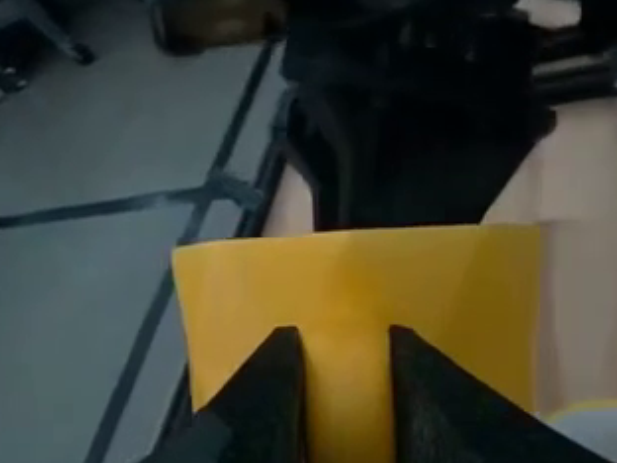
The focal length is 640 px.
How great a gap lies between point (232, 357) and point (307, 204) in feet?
1.587

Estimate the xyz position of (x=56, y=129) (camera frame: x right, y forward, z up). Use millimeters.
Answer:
(-1256, 3160, 505)

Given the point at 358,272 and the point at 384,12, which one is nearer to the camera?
the point at 358,272

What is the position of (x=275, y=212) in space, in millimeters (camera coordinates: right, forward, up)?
(-32, 614, 18)

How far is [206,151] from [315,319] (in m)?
2.348

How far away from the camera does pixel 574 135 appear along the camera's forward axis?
0.504 metres

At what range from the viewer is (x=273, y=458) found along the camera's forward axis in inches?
2.49

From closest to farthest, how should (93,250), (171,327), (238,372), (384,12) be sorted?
(238,372), (384,12), (171,327), (93,250)

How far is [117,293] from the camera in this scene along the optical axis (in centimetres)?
215.4

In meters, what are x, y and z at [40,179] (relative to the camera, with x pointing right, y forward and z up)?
(-1.237, 2.919, 0.240)

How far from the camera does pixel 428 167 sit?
0.169m

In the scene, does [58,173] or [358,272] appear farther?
[58,173]

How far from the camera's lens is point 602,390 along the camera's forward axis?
1.239 ft

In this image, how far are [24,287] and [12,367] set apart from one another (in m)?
0.381

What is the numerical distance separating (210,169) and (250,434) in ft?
7.522

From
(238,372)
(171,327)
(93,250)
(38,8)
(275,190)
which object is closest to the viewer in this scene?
(238,372)

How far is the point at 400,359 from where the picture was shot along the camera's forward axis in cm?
9.1

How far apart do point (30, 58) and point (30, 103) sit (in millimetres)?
476

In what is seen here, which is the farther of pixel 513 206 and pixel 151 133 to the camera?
pixel 151 133

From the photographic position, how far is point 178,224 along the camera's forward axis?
2223 millimetres

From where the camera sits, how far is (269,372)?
0.085 meters

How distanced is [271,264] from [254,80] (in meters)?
2.524

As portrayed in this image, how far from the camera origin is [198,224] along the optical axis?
2175 mm
